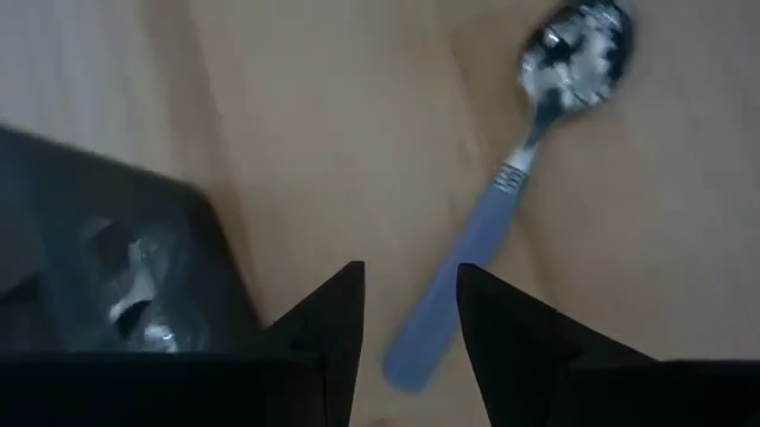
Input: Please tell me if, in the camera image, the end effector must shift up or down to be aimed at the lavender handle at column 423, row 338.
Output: Down
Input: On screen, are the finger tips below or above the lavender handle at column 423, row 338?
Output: Above
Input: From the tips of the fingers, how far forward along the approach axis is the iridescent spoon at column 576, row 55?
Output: 1.9 inches
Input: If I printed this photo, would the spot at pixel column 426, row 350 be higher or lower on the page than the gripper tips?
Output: Lower
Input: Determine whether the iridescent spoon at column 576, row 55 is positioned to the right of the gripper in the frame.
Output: Yes
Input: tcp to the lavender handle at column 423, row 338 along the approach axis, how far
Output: 1.0 inches
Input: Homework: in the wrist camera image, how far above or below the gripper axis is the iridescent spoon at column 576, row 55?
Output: 2.5 inches up
